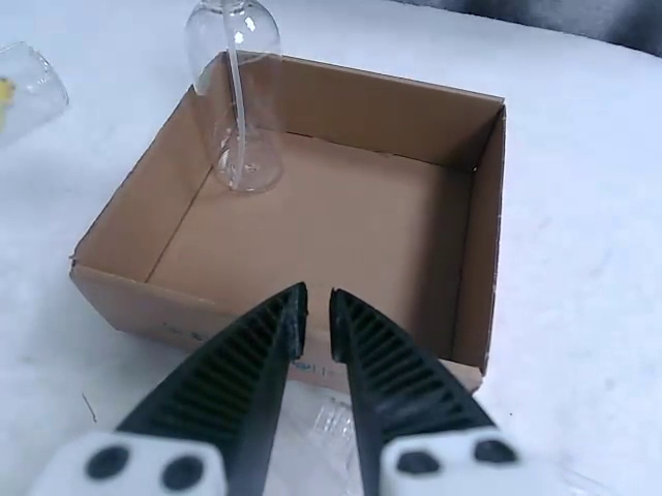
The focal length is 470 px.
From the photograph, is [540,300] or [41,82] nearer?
[540,300]

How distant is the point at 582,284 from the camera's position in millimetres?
255

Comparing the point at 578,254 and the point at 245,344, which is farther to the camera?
the point at 578,254

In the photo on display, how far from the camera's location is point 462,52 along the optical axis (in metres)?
0.376

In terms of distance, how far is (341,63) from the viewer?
1.184 feet

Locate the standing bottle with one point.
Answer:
(235, 102)

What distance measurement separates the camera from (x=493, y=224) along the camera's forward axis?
0.692 feet

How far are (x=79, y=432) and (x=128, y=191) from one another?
4.18 inches

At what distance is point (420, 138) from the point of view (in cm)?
27.5

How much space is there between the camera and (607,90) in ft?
1.172

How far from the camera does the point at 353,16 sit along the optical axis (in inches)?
15.62

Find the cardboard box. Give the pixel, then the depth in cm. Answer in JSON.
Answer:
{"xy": [472, 239], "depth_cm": 24.6}

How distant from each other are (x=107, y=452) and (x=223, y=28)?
0.615 feet

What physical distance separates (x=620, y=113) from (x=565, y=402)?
234 millimetres

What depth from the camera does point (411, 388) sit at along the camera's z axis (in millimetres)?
94

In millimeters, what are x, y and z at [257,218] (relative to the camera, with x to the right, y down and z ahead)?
(-48, -17, 266)

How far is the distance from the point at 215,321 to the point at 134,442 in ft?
0.337

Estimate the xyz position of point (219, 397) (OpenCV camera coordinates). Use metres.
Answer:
(-0.024, 0.029, 0.091)

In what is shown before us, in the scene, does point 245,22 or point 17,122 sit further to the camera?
point 17,122
